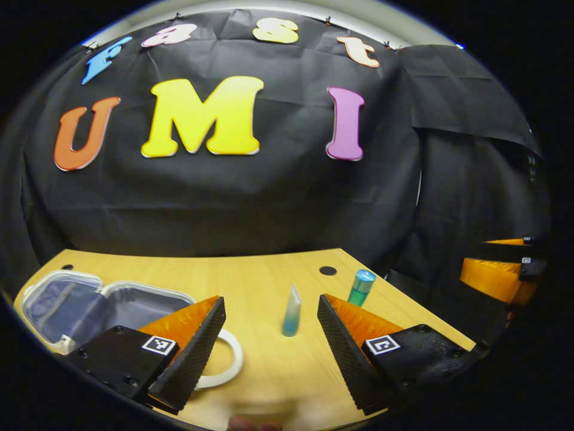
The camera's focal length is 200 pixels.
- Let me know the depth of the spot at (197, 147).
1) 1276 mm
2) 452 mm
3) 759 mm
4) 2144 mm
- 2
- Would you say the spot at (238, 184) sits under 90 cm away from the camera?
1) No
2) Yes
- 2
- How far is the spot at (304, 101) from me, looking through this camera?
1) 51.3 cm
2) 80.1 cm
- 1
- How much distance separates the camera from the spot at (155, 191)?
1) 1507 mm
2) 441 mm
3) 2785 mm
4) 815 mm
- 2
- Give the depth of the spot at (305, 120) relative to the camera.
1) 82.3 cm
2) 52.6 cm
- 2
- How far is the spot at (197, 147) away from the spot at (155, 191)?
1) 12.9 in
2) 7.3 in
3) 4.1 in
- 2
